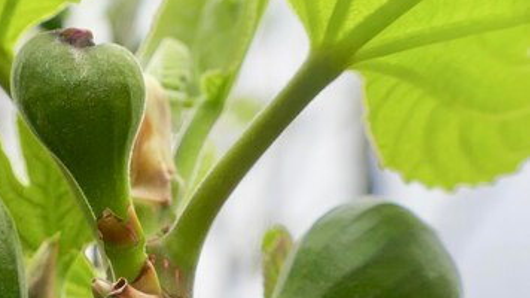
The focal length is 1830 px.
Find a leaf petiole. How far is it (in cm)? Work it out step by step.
Pixel: (244, 160)
Endpoints: (170, 258), (328, 52)
Size in pixels = √((328 − 170)² + (258 − 52)²) = 260 px
Real size ≈ 3.1 cm
Depth = focal length × real size ÷ size in pixels = 1830 × 3.1 ÷ 260 = 21.8 cm
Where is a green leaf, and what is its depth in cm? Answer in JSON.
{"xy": [209, 30], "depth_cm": 25.6}
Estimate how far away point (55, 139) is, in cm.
21.2
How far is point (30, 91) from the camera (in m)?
0.21
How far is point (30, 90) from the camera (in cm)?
21.1
